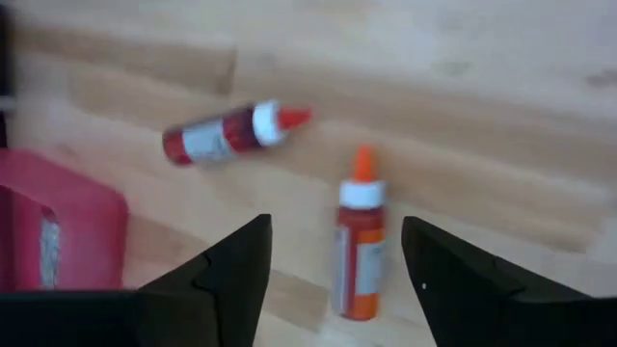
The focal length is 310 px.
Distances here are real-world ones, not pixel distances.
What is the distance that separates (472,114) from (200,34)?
21.4 cm

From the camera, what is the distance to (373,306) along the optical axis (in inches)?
8.49

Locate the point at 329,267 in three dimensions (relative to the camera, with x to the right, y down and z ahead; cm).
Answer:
(1.6, 7.5, 25.3)

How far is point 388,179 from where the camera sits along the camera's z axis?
223mm

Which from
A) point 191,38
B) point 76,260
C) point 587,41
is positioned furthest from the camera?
point 76,260

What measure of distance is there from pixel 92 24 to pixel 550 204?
1.306 ft

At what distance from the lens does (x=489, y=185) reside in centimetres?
20.2

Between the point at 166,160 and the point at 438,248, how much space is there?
0.883ft

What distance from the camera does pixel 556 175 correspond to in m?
0.188

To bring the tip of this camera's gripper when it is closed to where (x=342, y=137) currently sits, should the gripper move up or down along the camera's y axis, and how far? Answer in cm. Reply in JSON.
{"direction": "up", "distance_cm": 4.6}

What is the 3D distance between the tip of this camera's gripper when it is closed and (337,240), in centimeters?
11.0

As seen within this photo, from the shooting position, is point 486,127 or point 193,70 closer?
point 486,127

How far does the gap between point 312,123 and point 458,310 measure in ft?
0.588

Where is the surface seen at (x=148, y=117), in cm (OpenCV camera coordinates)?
(-14.7, -5.3, 28.7)

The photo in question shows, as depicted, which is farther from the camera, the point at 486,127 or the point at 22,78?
the point at 22,78

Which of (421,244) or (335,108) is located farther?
(335,108)

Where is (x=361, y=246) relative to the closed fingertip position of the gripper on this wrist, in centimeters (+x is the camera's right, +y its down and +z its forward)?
(2.3, 2.8, 9.5)

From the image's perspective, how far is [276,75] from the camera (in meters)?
0.237

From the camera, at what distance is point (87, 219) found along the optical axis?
0.275 m

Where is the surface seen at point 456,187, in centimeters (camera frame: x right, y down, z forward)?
(9.9, 0.8, 20.9)

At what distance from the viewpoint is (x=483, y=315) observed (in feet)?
0.209

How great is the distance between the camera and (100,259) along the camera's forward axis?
305 millimetres

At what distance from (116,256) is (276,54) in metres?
0.264

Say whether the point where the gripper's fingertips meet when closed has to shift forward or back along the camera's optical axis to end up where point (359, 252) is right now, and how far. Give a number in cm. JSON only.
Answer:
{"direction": "forward", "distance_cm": 9.6}

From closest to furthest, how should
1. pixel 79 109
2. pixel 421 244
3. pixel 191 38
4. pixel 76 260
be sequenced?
pixel 421 244
pixel 191 38
pixel 76 260
pixel 79 109

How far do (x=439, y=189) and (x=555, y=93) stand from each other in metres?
0.086

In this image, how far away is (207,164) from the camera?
274 millimetres
